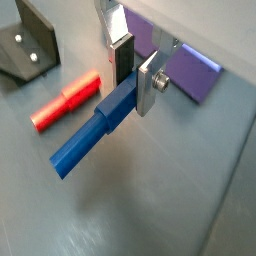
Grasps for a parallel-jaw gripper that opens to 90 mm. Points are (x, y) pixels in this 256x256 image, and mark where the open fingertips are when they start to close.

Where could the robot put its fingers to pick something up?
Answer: [[57, 94], [84, 114]]

